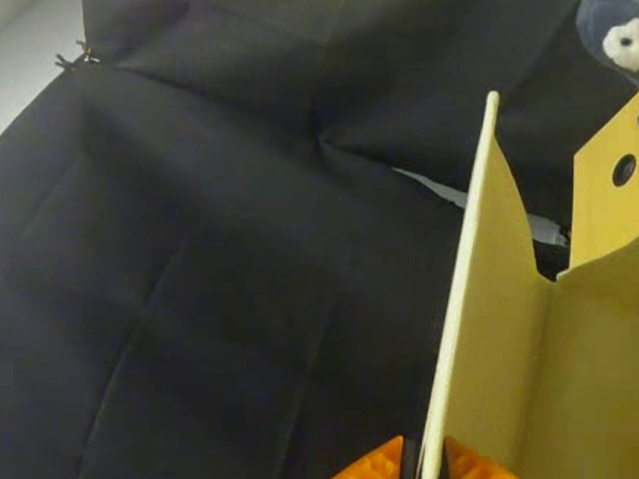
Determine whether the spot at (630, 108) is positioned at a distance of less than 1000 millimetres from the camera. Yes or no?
Yes.
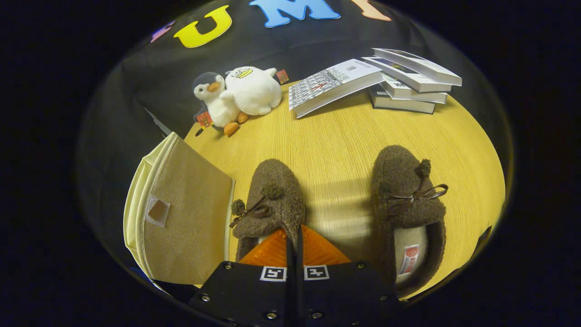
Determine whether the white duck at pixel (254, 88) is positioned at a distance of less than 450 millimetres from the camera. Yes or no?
Yes.
